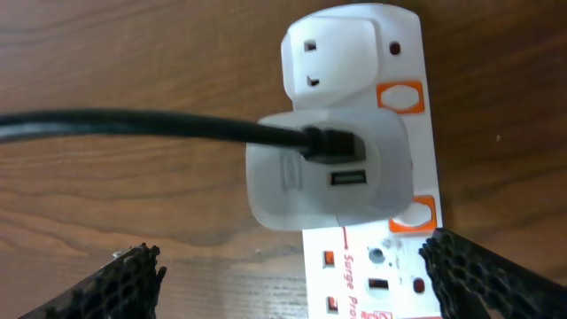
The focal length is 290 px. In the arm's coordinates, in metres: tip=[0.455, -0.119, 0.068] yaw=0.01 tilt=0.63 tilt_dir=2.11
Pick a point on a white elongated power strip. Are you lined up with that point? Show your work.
White elongated power strip: pixel (368, 283)
Spot straight below the gripper: (315, 238)
Gap right in the image ≈ 0.025 m
Gap up in the image ≈ -0.018 m
Image right, in the arm's axes = (cos(yaw), sin(yaw)) = (cos(0.01), sin(0.01)) = (1.000, 0.010)
Image up, in the arm's axes = (-sin(yaw), cos(yaw)) = (-0.010, 1.000)
Move = gap right · image right + gap up · image up = 0.025 · (1.000, 0.010) + (-0.018) · (-0.010, 1.000) = (0.025, -0.018) m
Target = tip + move = (0.455, -0.119) + (0.025, -0.018) = (0.480, -0.137) m
Distance to move = √(0.025² + (-0.018)²) = 0.031 m
Lined up (within 0.02 m)? 0.031 ≥ 0.02, so no
